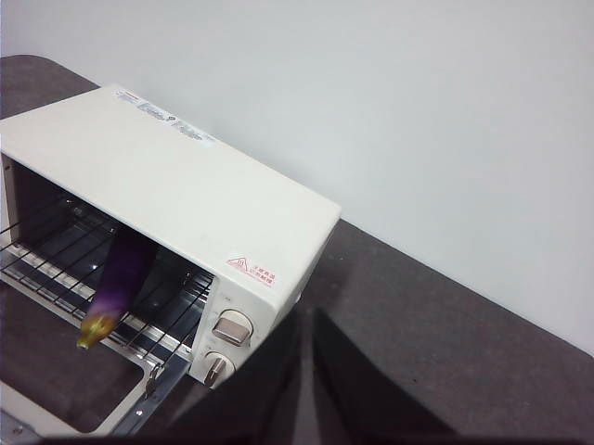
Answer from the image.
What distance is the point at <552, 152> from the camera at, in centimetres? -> 67.4 centimetres
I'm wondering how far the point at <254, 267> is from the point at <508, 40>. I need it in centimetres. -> 51.3 centimetres
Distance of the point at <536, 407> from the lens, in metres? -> 0.676 metres
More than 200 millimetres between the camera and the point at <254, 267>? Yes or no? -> yes
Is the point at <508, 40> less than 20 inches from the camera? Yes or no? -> no
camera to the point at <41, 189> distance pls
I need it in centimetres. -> 49.9 centimetres
